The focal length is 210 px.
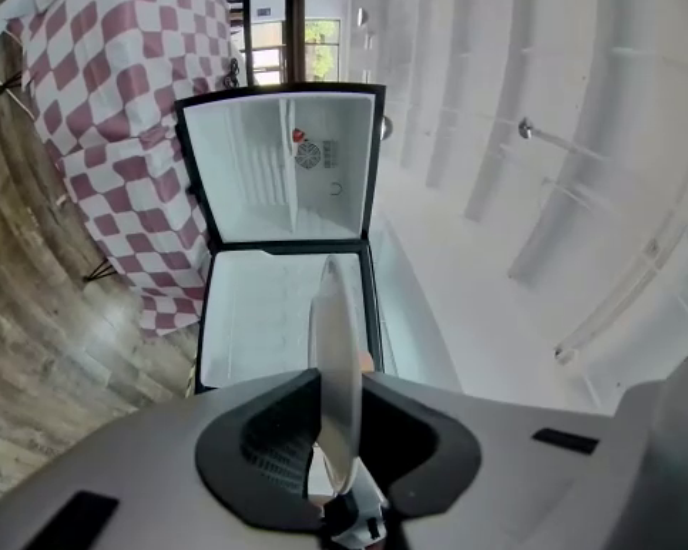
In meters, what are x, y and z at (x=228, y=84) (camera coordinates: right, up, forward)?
(-0.421, 0.703, 0.568)

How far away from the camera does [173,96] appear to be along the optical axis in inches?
12.50

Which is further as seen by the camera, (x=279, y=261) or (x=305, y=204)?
(x=305, y=204)

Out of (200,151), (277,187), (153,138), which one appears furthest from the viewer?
(277,187)

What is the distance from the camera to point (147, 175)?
1.068 feet

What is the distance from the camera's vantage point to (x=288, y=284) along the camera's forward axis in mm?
543

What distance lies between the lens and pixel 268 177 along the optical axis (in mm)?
659

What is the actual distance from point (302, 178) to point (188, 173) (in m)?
0.353

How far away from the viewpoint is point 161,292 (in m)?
0.578

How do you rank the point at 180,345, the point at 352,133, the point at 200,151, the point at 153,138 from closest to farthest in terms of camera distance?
the point at 153,138
the point at 200,151
the point at 352,133
the point at 180,345

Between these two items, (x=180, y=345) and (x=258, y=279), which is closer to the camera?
(x=258, y=279)

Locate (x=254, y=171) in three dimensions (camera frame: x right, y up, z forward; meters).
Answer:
(-0.297, 0.343, 0.636)

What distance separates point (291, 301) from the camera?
527mm

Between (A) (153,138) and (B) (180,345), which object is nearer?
(A) (153,138)

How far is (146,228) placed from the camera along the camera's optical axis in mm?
407

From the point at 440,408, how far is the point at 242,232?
0.663m

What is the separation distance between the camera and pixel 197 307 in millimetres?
627

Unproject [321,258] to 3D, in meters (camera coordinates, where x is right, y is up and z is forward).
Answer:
(-0.061, 0.044, 0.567)

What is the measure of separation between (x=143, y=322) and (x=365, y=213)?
868mm

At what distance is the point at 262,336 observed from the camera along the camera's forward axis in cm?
48.3

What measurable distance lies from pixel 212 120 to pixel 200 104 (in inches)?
4.91

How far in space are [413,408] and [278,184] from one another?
0.751m

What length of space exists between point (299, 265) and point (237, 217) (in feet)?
1.002
